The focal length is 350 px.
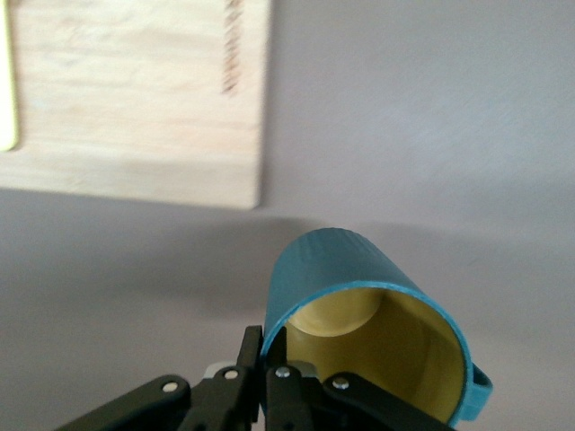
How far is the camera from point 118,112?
263 mm

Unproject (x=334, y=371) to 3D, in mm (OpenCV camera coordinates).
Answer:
(26, 89, 199)

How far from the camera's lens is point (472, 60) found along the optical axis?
0.847 feet

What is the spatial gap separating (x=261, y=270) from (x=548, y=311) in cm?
24.5

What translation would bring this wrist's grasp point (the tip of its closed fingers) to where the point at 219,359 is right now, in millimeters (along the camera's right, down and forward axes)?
(-53, 70, 152)

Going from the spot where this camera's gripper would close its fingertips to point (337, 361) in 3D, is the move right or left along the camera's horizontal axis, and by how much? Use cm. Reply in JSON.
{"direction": "right", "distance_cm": 3.9}

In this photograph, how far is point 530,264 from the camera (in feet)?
0.933

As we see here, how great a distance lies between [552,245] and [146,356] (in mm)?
363

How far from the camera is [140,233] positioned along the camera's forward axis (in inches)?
11.67

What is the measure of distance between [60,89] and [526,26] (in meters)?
0.350

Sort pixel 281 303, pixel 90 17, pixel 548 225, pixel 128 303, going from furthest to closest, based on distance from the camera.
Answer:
pixel 128 303, pixel 548 225, pixel 90 17, pixel 281 303

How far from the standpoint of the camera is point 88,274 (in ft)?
1.000

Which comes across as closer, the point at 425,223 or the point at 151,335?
the point at 425,223

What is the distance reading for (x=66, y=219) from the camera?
0.971ft

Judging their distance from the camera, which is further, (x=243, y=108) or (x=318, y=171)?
(x=318, y=171)

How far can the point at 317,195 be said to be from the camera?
11.15 inches

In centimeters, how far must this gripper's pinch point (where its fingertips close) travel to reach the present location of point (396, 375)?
6.9

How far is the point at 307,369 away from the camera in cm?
13.8

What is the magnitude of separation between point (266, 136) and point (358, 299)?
0.143 meters

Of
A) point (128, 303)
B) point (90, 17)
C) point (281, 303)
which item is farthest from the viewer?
point (128, 303)

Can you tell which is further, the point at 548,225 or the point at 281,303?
the point at 548,225

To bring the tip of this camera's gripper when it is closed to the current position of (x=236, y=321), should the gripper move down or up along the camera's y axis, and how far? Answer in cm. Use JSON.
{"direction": "down", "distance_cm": 3.3}

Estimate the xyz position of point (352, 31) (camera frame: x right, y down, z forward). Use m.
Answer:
(0.047, -0.139, 0.259)

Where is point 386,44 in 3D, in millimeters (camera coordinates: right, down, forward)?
(73, -130, 259)

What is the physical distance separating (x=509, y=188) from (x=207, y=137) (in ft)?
0.790

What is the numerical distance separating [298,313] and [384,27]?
216 mm

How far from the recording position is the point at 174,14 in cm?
24.5
